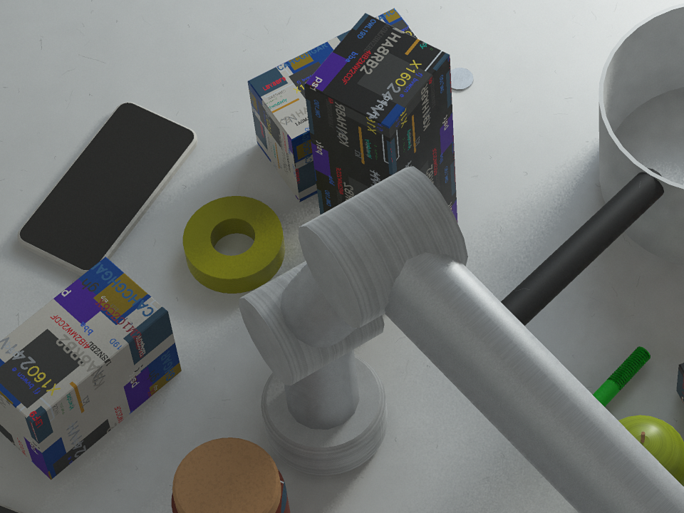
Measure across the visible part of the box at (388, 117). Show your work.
Real size ~ 9.8 cm
Endpoints: (309, 121), (452, 115)
Apparent size = sqrt((452 - 309)**2 + (121 - 115)**2) = 143 px
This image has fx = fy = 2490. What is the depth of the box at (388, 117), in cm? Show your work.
Distance from the camera = focal length * real size / apparent size = 2490 * 9.8 / 143 = 170.6 cm
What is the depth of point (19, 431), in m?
1.660
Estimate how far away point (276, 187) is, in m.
1.806
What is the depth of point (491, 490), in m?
1.656
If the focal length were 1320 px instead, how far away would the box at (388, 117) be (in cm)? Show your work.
Distance from the camera = focal length * real size / apparent size = 1320 * 9.8 / 143 = 90.5 cm
